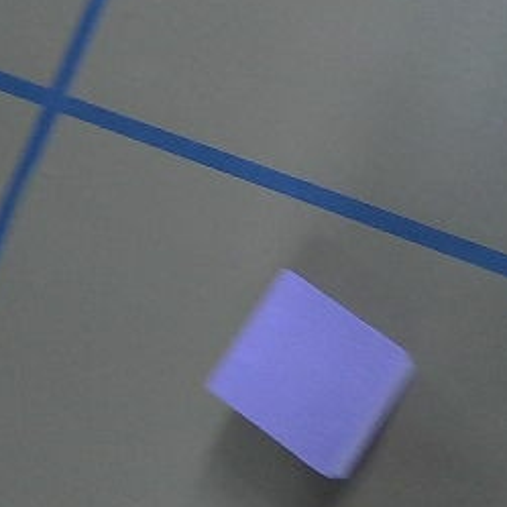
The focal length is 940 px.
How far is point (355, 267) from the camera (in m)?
0.458
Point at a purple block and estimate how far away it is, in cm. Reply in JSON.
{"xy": [304, 371], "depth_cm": 38.9}
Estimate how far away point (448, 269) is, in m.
0.450
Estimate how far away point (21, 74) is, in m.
0.508
